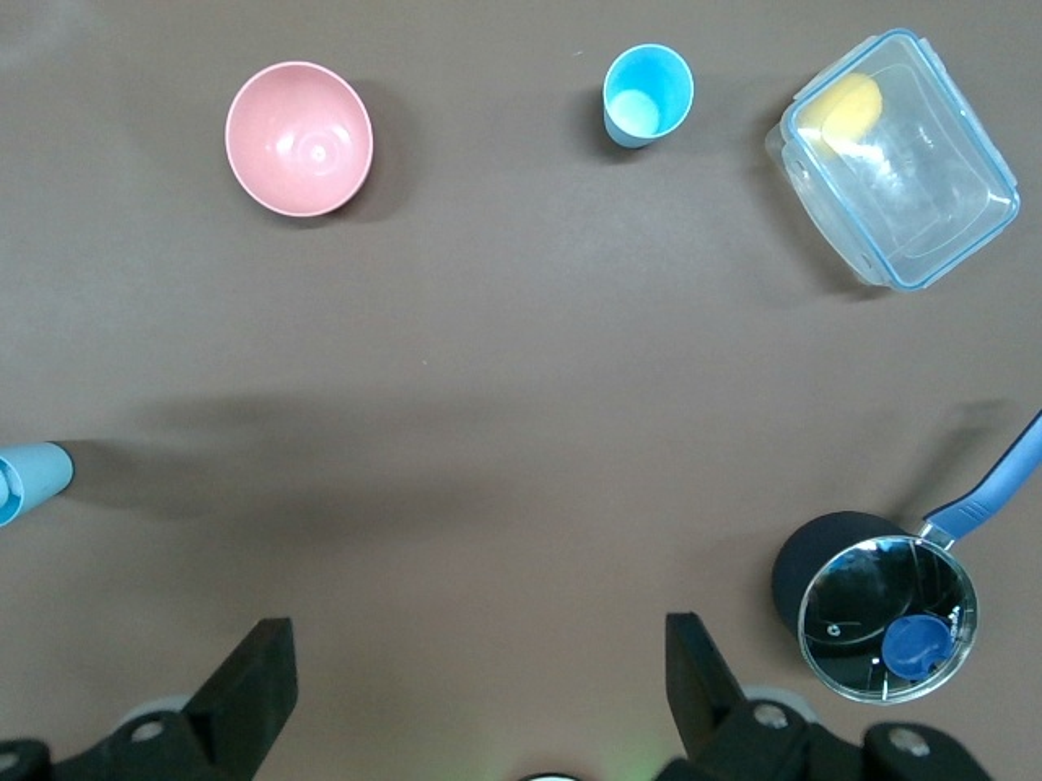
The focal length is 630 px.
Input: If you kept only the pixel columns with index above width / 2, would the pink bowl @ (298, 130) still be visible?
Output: no
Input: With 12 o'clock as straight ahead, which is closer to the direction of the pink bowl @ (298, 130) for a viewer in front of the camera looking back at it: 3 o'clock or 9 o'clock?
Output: 3 o'clock
